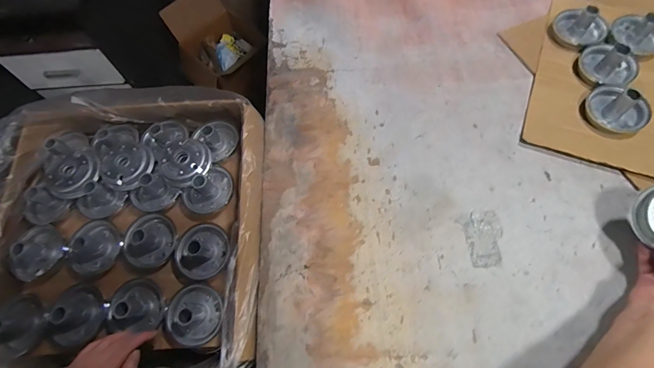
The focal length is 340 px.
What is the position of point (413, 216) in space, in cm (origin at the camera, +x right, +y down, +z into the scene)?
(13.6, 5.1, 53.5)

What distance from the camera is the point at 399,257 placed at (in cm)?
51.0

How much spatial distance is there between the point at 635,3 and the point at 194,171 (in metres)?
0.91

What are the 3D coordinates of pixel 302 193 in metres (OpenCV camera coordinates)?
(-0.040, 0.016, 0.565)

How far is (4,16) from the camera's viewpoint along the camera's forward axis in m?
0.80

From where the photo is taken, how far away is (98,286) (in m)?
0.57

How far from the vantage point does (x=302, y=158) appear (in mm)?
594

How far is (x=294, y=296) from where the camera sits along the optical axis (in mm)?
498

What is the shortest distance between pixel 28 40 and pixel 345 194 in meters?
0.98

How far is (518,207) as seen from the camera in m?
0.53

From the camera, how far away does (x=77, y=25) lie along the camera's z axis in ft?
3.08

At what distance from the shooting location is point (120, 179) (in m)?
0.59

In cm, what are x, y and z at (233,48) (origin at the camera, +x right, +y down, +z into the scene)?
(-36.7, -53.0, 132.5)

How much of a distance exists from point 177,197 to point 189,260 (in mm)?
118

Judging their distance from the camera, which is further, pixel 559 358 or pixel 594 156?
pixel 594 156

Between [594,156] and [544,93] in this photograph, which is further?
[544,93]

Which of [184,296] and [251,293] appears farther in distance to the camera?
[184,296]

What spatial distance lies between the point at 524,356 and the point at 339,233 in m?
0.30

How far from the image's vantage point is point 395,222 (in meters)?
0.53

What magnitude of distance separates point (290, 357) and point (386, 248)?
20.6cm

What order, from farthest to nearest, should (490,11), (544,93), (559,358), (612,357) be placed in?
1. (490,11)
2. (544,93)
3. (559,358)
4. (612,357)

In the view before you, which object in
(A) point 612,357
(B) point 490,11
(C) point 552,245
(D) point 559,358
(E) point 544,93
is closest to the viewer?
(A) point 612,357

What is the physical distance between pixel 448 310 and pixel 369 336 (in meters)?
0.12
